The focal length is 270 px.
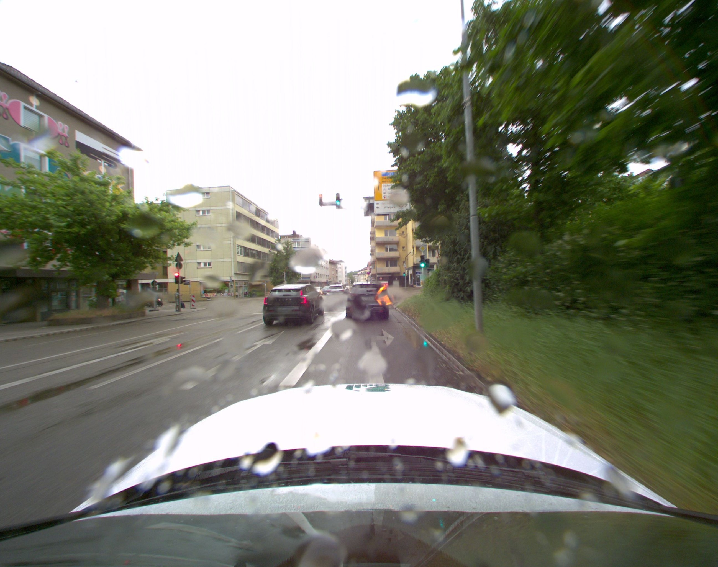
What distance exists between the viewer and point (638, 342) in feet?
10.4

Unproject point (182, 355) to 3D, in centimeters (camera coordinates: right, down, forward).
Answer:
(-403, 161, 597)

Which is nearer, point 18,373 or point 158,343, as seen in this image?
point 18,373

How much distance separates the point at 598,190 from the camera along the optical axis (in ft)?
17.0

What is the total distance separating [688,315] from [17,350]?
14435 mm

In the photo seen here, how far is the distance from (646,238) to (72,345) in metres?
12.9

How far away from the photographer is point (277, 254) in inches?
2345

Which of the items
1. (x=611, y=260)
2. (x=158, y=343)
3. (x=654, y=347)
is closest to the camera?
(x=654, y=347)

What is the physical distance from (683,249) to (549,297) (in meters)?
2.33

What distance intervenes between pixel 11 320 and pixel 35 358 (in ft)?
61.7

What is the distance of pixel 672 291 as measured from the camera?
139 inches

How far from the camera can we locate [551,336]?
380 centimetres

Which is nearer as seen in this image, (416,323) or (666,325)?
(666,325)

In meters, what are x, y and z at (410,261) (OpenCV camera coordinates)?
(8.43, -3.67, 48.25)

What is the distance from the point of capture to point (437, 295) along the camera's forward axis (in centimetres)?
1181

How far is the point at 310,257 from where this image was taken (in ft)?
246

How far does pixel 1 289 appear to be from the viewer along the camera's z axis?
16.0 meters

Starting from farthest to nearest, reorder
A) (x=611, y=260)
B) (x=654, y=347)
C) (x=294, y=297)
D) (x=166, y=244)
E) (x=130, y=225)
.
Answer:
(x=166, y=244) > (x=130, y=225) > (x=294, y=297) > (x=611, y=260) > (x=654, y=347)

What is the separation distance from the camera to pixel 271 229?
64.3 meters

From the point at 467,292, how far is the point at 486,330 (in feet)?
13.7

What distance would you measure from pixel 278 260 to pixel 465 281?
5368 centimetres

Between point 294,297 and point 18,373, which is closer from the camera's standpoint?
point 18,373

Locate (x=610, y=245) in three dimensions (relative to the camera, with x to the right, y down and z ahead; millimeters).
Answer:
(3133, -462, 3410)
